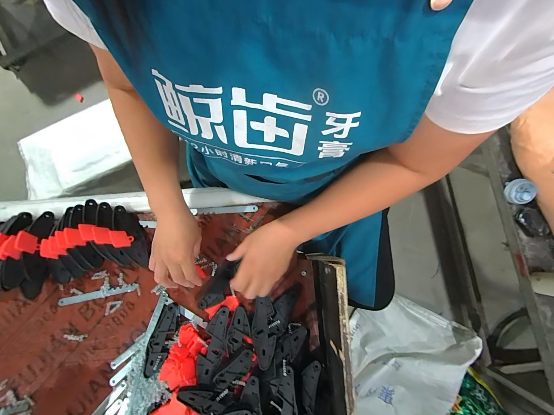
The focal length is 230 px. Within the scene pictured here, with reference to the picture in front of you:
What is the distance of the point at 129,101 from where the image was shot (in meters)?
0.335

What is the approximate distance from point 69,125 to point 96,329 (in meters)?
0.724

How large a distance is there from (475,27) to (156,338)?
0.552 m

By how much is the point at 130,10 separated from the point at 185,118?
83mm

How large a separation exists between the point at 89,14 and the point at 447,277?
1.415 m

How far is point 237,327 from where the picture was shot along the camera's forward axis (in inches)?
16.06

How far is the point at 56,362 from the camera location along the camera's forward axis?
43.3 centimetres

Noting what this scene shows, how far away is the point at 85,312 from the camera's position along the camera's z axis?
1.460 ft

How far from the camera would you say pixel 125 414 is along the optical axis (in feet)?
1.329

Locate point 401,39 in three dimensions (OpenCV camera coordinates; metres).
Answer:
(0.074, -0.100, 0.138)

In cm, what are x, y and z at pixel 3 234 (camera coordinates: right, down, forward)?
(-50.0, 4.9, 42.5)

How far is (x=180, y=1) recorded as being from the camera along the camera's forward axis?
14.8 centimetres

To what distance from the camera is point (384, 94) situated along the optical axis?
165 millimetres

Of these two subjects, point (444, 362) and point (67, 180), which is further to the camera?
point (444, 362)

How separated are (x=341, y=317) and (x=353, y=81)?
0.257 meters

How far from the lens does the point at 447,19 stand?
0.130 metres

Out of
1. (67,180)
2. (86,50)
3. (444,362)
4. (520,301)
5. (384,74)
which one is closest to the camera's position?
(384,74)

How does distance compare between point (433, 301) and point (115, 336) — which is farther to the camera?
point (433, 301)

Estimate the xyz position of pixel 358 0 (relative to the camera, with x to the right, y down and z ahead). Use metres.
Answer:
(0.044, -0.112, 0.126)

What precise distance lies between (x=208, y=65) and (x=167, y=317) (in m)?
0.422

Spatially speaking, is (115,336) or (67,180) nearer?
(115,336)

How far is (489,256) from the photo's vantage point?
3.554 ft

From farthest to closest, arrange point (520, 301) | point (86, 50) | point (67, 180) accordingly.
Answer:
point (86, 50) → point (520, 301) → point (67, 180)
